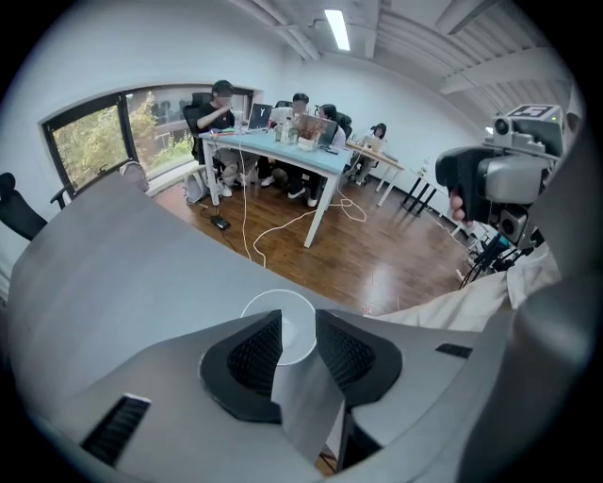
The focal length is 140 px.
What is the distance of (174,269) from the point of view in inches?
8.41

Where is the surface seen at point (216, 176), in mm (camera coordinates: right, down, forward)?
(-925, -715, 1439)

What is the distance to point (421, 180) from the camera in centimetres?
276.8

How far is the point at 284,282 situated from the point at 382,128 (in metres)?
3.261

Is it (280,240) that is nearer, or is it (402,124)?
(280,240)

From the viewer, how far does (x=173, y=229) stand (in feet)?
0.884

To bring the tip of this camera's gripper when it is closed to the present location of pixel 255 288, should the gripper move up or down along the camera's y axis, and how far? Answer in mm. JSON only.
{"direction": "down", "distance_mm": 31}

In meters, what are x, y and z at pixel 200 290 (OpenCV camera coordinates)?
(-0.161, 0.086, 0.204)

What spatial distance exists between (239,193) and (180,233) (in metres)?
1.557

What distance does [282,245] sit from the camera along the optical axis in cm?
126.7

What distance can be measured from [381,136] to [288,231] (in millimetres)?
2678

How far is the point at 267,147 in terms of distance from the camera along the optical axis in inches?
31.95

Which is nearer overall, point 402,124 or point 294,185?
point 294,185

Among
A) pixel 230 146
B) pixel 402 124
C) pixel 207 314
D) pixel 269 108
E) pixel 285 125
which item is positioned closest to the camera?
pixel 207 314

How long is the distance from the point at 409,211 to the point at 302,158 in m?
3.019

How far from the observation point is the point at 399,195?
10.084 feet

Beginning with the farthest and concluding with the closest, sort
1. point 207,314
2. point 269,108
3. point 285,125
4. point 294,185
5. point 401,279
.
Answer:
1. point 294,185
2. point 401,279
3. point 269,108
4. point 285,125
5. point 207,314

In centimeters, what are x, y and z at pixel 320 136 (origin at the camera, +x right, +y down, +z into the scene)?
(20.2, -84.6, 101.5)

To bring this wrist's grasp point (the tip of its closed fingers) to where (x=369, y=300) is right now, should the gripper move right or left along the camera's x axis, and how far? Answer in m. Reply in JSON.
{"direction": "right", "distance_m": 0.617}

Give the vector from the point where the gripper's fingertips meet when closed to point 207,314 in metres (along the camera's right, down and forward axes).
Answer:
(-0.144, 0.064, 0.073)

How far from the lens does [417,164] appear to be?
265.0 centimetres

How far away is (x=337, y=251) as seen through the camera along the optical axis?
1366 mm

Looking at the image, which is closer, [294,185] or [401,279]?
[401,279]

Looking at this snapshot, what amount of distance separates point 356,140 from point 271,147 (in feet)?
7.627

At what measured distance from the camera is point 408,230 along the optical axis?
6.611 ft

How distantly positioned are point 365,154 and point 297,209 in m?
1.444

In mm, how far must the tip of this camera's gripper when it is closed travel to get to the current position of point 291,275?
1009
